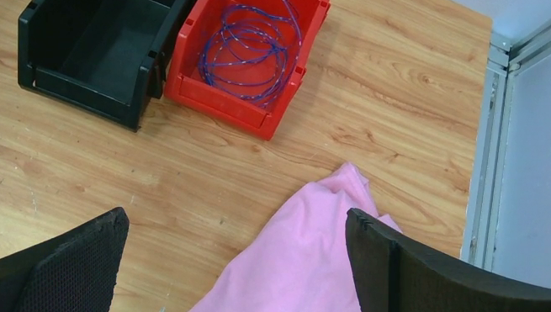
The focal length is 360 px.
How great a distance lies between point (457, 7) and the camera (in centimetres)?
55.0

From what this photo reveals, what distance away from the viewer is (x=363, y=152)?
43.2cm

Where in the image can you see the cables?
(247, 50)

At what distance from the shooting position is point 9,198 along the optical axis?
32.1 centimetres

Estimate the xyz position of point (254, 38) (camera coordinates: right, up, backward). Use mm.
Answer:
(-26, 143, -444)

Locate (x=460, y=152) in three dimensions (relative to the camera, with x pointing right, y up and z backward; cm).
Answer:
(23.0, 0.4, -46.6)

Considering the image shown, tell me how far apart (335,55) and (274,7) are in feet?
0.314

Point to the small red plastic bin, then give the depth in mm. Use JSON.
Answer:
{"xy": [235, 109], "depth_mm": 370}

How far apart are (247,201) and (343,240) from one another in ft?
0.343

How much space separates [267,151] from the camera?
1.319ft

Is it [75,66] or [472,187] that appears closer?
[75,66]

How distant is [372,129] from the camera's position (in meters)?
0.445

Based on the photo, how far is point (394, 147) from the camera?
445 mm

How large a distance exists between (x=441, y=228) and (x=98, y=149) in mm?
387

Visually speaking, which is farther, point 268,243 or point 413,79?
point 413,79

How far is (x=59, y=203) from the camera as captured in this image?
331 millimetres

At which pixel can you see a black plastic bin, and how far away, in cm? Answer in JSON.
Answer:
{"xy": [79, 84], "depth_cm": 32.8}

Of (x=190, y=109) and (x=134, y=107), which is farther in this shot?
(x=190, y=109)

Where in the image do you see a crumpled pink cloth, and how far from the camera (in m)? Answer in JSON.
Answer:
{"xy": [294, 298], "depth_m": 0.329}

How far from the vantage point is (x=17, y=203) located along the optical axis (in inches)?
12.65

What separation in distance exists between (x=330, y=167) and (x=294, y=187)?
1.97 inches
